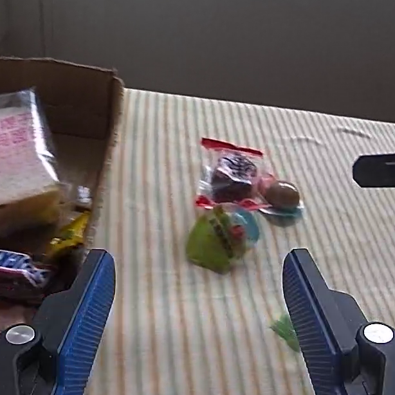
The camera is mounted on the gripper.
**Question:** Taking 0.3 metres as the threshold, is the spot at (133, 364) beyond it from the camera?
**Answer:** no

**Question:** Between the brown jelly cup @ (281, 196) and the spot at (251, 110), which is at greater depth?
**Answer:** Seen from the camera, of the brown jelly cup @ (281, 196) and the spot at (251, 110) the further one is the spot at (251, 110).

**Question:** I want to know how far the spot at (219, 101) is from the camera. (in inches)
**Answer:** Looking through the camera, the spot at (219, 101) is about 15.9 inches away.

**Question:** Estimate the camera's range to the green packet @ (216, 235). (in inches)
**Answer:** The range from the camera to the green packet @ (216, 235) is 10.4 inches.

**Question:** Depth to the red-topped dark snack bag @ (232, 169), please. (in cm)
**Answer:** Relative to the camera, the red-topped dark snack bag @ (232, 169) sits at a depth of 29.5 centimetres.

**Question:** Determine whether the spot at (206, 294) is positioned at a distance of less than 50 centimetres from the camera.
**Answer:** yes

